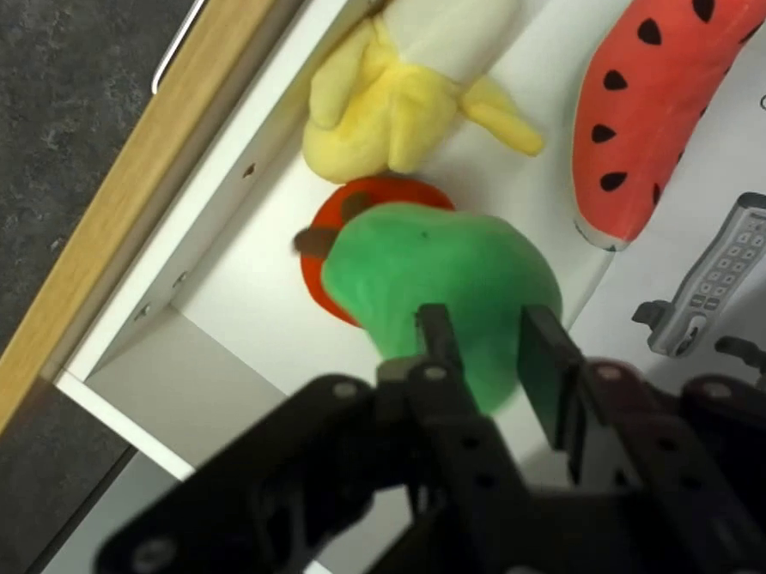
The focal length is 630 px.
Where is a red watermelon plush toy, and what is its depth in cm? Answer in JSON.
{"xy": [659, 102], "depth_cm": 25.4}
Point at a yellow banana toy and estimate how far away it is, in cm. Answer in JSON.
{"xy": [405, 85], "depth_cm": 27.2}
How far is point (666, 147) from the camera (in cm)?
26.4
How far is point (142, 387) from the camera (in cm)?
34.8
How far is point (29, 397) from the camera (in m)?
0.300
